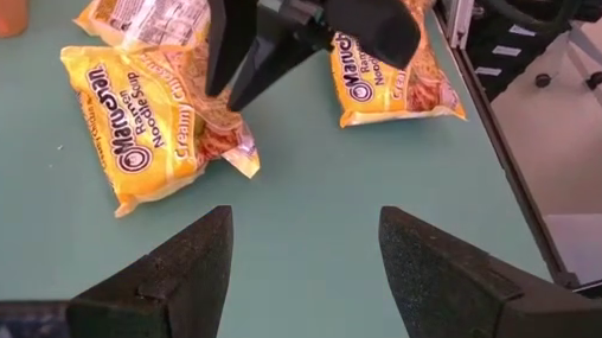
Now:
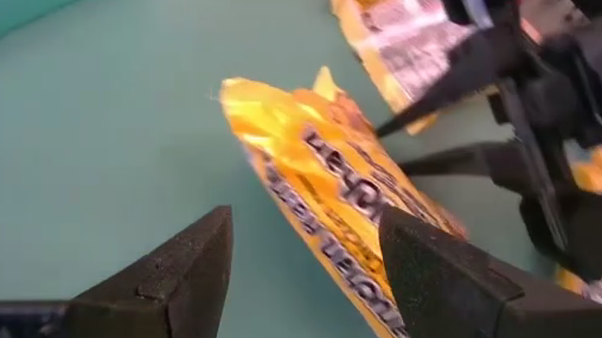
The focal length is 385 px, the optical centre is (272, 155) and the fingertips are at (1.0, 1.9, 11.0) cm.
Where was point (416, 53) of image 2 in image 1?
[163, 24]
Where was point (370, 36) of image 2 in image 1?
[126, 34]
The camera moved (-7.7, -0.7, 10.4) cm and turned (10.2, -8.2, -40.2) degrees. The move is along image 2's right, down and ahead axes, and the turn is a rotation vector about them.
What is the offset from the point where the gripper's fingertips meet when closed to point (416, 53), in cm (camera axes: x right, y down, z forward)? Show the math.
Same point in image 1: (163, 24)
Lens distortion: small
With the camera's turn undone = (163, 24) rotated by (-10.2, 8.2, 40.2) degrees = (300, 75)
Disparity in x = 300 - 416 = -116 px
Pixels from centre = 300 - 272 = 28 px
Depth = (focal length * move right - pixels from centre * move ahead) / disparity = (385 * (-7.7) - 28 * 10.4) / (-116) = (-2964.5 - 291.2) / (-116) = -3255.7 / (-116) = 28.1 cm
Right of the camera = (x - centre x) * depth / focal length = (416 - 272) * 28.1 / 385 = 10.5 cm
Down from the camera = (y - centre y) * depth / focal length = (53 - 155) * 28.1 / 385 = -7.4 cm
Offset = (right, down, depth) - fingertips = (10.5, -7.4, 28.1) - (1.0, 1.9, 11.0) = (9.5, -9.3, 17.1) cm
Between the fingers? no
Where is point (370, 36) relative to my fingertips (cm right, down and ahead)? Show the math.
Same point in image 1: (126, 34)
Lens distortion: small
With the camera's turn undone = (126, 34) rotated by (-10.2, 8.2, 40.2) degrees = (268, 61)
Disparity in x = 268 - 370 = -102 px
Pixels from centre = 268 - 272 = -4 px
Depth = (focal length * move right - pixels from centre * move ahead) / disparity = (385 * (-7.7) - (-4) * 10.4) / (-102) = (-2964.5 - (-41.6)) / (-102) = -2922.9 / (-102) = 28.7 cm
Right of the camera = (x - centre x) * depth / focal length = (370 - 272) * 28.7 / 385 = 7.3 cm
Down from the camera = (y - centre y) * depth / focal length = (36 - 155) * 28.7 / 385 = -8.9 cm
Offset = (right, down, depth) - fingertips = (7.3, -8.9, 28.7) - (1.0, 1.9, 11.0) = (6.3, -10.8, 17.7) cm
Between the fingers? no
